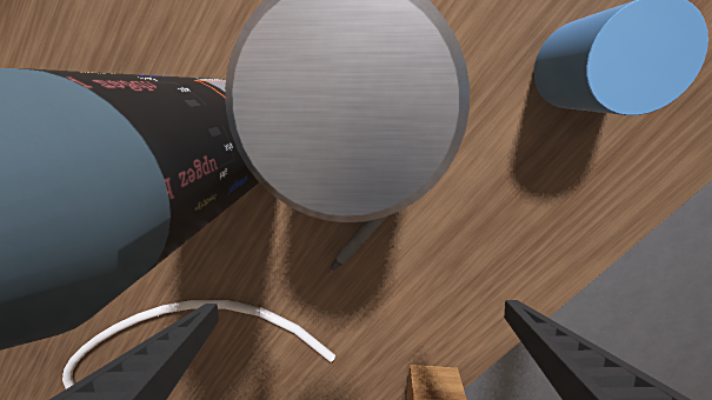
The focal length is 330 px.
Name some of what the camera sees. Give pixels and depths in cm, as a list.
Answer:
- cylinder (624, 57): 13.8 cm
- block (434, 387): 24.3 cm
- can (347, 98): 9.4 cm
- bottle (91, 190): 7.0 cm

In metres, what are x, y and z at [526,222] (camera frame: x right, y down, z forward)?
(0.114, 0.015, 0.218)

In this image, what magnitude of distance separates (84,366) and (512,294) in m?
0.361

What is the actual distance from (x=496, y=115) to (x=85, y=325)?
0.352 m

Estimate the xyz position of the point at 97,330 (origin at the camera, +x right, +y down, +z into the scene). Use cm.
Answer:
(-21.4, 10.8, 27.2)

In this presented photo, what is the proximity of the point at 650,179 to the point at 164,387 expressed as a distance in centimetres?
27.0

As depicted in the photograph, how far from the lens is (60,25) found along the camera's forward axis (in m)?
0.196

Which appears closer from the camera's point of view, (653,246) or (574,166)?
(574,166)

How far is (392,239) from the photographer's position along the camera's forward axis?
0.228 m

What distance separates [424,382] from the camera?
0.247 meters

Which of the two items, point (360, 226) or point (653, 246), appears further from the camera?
point (653, 246)

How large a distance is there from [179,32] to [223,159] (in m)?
0.120

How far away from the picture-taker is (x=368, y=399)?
27.8cm

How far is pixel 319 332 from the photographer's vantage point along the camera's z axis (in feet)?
0.847

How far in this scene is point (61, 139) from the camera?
0.222ft

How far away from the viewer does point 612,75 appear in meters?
0.141

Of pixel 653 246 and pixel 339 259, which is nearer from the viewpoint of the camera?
pixel 339 259

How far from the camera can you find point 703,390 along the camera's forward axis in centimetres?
118.9
